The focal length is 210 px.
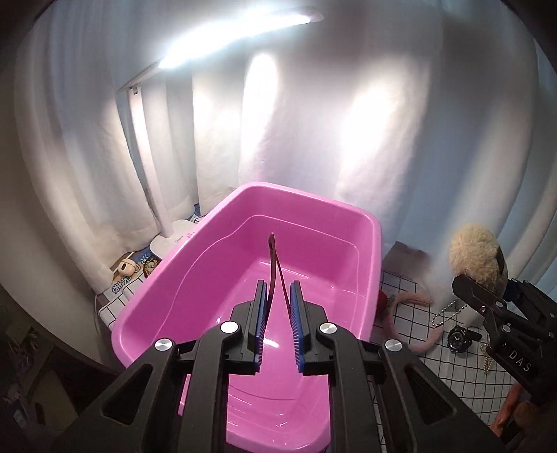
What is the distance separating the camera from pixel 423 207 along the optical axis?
1.129 feet

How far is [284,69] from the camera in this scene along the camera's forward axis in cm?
24.8

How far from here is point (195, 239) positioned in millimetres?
271

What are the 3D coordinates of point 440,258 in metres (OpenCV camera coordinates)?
(0.345, 0.055, 0.356)

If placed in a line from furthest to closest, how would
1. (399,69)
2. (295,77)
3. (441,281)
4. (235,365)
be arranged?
(441,281) > (295,77) > (399,69) > (235,365)

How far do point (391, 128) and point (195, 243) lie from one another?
12.04 inches

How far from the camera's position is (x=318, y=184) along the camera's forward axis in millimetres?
417

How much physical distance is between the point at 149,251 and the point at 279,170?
1.217 ft

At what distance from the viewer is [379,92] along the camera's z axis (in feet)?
0.705

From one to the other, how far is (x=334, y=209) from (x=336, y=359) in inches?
11.35

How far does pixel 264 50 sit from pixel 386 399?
1.198ft

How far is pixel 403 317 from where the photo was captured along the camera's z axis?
1.208 feet

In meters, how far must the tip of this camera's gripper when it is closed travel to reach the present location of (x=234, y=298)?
0.291

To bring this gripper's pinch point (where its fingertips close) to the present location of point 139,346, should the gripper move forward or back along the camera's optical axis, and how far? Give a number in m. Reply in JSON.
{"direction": "forward", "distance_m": 0.060}

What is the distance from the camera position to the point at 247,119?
301mm

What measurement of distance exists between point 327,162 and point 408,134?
0.593 feet

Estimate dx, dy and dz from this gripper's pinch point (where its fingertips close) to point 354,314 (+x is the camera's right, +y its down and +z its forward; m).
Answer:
(0.089, 0.060, 0.095)

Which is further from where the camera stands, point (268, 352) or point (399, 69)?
point (268, 352)

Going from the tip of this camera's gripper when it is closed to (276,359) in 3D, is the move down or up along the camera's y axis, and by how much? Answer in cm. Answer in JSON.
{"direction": "down", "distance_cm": 17.6}

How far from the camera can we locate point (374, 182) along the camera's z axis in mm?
293

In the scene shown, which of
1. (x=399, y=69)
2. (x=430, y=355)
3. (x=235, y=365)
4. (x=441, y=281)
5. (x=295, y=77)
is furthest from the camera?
(x=441, y=281)

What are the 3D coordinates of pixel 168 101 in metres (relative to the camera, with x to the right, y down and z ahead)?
(-0.244, -0.291, 0.359)

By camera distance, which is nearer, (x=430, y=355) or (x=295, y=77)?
(x=295, y=77)

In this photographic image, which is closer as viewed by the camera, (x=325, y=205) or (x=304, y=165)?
(x=325, y=205)

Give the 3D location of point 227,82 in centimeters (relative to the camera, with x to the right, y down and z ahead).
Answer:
(-10.2, -29.8, 33.6)

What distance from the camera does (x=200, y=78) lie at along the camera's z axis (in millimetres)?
309

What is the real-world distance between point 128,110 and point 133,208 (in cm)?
21.5
